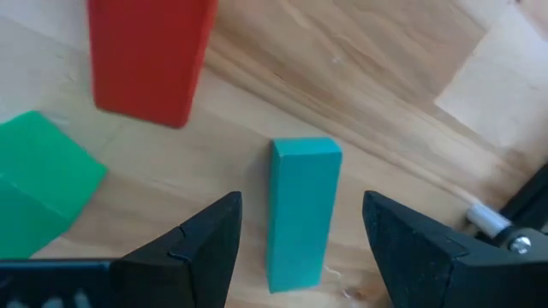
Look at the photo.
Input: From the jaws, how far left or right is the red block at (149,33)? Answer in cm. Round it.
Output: Left by 5cm.
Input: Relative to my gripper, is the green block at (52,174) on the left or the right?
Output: Left.
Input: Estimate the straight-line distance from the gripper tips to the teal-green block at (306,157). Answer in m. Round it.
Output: 0.02m.
